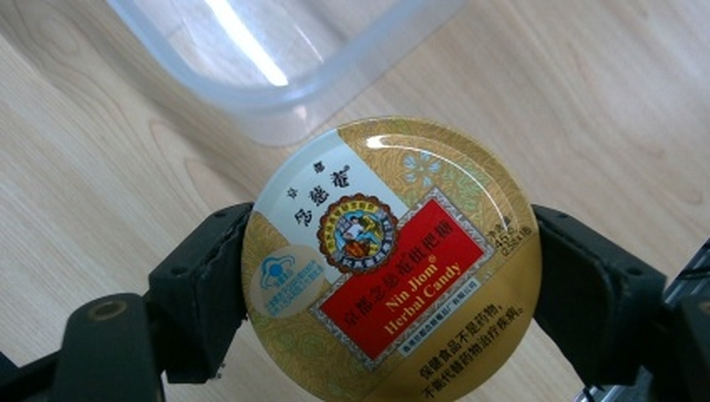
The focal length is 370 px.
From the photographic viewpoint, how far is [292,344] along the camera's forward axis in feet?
0.25

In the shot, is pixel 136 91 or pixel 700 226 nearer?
pixel 136 91

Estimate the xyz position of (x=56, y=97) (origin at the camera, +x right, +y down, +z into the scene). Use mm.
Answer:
(-159, -55, 192)

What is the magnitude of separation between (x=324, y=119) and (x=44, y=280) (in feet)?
0.56

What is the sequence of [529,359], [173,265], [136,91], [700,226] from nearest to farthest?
[173,265], [136,91], [529,359], [700,226]

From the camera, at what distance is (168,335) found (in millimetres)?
66

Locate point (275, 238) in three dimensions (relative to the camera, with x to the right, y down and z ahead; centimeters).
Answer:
(-1.6, 0.8, 7.6)

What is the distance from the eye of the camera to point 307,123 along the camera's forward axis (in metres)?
0.21

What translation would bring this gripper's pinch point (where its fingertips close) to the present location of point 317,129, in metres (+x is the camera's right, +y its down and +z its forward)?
(-0.030, -0.048, 0.098)

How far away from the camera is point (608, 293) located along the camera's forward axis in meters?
0.06

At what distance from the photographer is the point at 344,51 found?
0.21 metres

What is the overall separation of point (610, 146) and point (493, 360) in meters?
0.22

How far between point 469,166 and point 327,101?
0.15 m

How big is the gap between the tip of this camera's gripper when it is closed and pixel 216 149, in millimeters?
129

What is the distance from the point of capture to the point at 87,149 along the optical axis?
0.19 meters

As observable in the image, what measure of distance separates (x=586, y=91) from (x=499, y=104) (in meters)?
0.06

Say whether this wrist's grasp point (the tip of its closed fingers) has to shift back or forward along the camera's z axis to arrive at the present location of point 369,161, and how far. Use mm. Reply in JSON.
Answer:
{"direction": "back", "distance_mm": 38}

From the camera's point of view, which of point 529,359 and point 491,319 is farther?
point 529,359

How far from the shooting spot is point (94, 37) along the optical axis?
196 millimetres

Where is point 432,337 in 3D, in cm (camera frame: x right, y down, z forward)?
(1.7, 2.9, 7.7)

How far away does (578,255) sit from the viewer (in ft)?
0.23

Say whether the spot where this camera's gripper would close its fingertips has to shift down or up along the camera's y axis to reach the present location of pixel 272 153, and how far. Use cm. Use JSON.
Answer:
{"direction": "up", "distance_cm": 3.3}

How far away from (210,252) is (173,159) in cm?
14.9

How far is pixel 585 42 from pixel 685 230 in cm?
14.2

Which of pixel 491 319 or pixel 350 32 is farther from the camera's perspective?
pixel 350 32

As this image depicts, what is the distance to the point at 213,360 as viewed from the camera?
69 millimetres

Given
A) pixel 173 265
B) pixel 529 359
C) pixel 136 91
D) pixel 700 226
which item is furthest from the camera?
pixel 700 226
